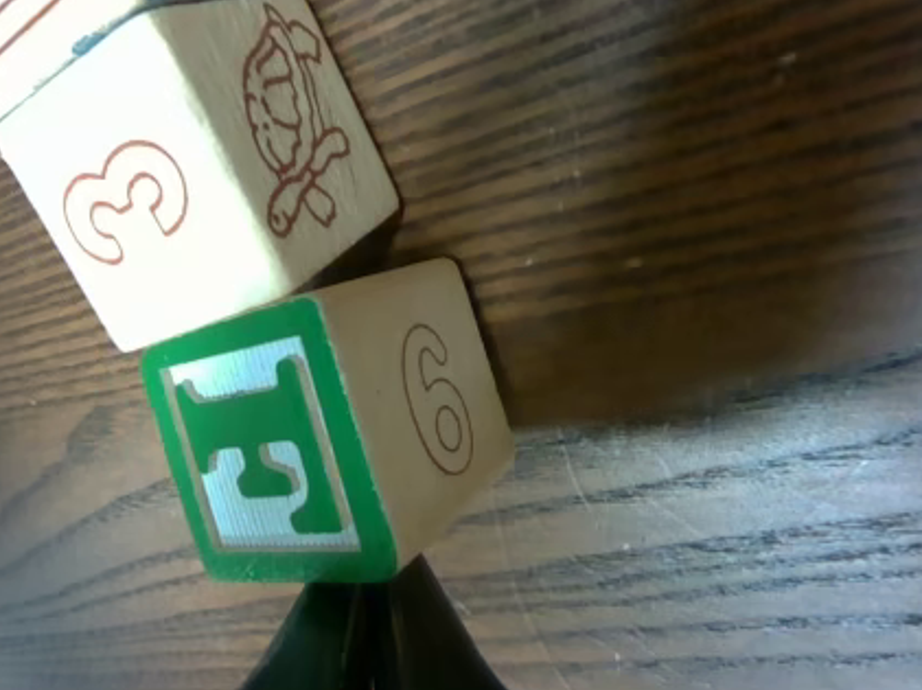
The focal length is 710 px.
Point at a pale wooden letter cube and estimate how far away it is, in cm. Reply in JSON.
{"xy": [191, 156], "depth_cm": 7.3}
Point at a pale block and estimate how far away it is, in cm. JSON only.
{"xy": [333, 428], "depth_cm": 7.5}
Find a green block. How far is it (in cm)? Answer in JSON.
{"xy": [266, 452], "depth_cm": 8.0}
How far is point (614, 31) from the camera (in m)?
0.077
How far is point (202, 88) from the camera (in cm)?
7.2
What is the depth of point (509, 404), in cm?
10.4
